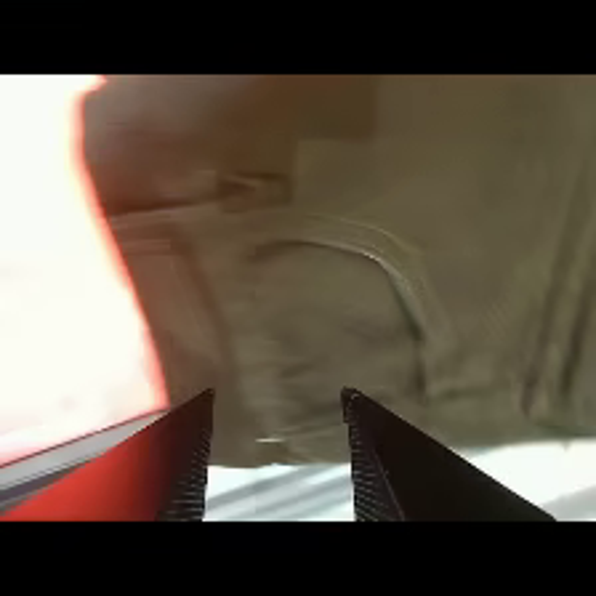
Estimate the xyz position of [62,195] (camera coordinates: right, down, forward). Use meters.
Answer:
(-0.085, -0.045, 0.254)

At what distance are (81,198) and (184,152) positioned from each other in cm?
4.6

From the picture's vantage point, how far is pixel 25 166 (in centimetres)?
24.7

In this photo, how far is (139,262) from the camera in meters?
0.269

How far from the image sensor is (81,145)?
24.4 cm

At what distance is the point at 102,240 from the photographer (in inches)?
10.38

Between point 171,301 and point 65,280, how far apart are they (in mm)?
46

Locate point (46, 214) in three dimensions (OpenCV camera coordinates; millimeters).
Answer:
(-93, -38, 257)

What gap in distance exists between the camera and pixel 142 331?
0.936 ft

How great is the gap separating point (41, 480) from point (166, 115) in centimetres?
19.6

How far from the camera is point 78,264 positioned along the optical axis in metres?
0.268

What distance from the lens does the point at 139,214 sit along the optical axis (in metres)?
0.259

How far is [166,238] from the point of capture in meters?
0.264

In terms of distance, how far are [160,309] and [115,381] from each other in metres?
0.044

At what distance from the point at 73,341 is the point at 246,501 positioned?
12.5 centimetres

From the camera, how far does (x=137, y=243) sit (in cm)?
26.5

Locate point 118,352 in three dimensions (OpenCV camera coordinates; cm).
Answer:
(-7.2, 2.0, 29.0)
